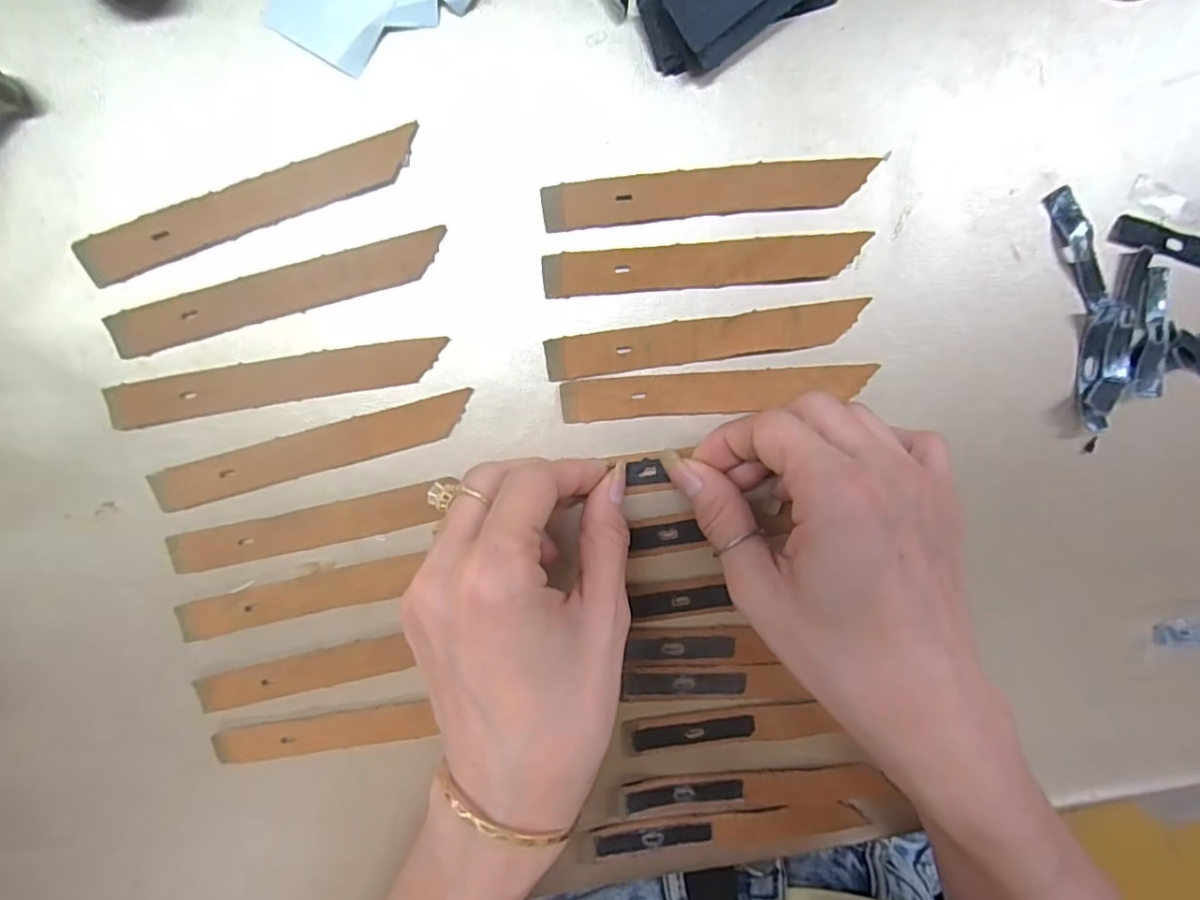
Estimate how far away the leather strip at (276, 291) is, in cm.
21.8
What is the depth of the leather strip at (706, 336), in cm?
23.0
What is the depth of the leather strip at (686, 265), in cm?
22.5
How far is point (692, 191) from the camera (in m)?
0.220
